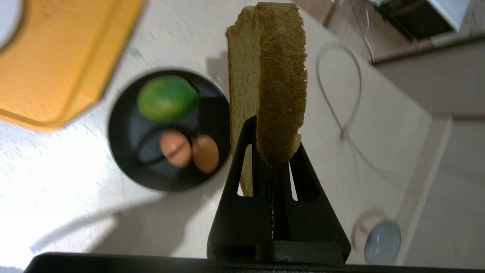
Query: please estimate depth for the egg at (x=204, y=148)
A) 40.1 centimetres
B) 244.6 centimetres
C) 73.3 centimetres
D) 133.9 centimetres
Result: A
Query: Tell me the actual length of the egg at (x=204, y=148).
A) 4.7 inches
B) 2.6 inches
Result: B
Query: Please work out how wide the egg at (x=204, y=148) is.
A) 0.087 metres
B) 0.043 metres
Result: B
